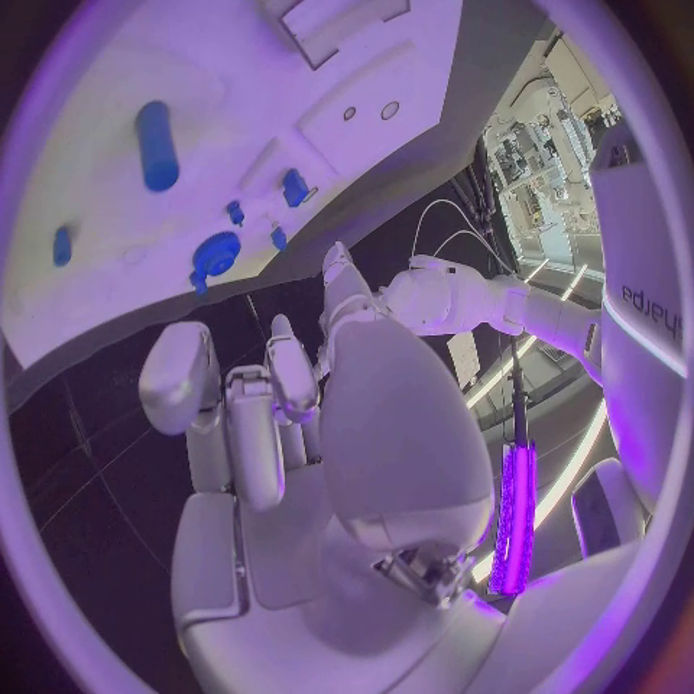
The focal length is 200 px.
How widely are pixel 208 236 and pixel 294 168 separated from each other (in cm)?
10.9

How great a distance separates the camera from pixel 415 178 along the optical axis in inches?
14.91

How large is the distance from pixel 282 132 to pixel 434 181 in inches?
21.07

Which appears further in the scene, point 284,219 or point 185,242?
point 284,219

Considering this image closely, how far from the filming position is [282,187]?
17.8 centimetres

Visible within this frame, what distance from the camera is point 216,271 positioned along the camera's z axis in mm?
207

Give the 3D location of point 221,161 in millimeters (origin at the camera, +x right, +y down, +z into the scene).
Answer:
(-90, -112, 105)

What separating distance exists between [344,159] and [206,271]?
0.643 ft

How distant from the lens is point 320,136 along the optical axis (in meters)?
0.136

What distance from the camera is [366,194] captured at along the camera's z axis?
1.116 feet

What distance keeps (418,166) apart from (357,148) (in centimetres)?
23.3

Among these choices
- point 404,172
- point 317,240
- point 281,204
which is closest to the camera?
point 281,204

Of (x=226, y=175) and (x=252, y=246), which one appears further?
(x=252, y=246)

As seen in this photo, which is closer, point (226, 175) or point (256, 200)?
point (226, 175)

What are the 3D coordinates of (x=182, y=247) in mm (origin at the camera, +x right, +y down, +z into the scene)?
(-164, -82, 153)

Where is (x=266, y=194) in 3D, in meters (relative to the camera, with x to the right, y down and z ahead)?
(-0.078, -0.128, 0.173)

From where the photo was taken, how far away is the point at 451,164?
1.247 feet

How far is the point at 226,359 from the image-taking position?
737 mm

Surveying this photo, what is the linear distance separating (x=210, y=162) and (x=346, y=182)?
0.208 meters

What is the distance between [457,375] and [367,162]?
124.1cm

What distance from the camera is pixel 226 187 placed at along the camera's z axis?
0.133 m

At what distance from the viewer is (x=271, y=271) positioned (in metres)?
0.420

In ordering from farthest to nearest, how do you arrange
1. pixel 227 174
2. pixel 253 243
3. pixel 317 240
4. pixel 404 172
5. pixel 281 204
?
pixel 317 240 → pixel 404 172 → pixel 253 243 → pixel 281 204 → pixel 227 174
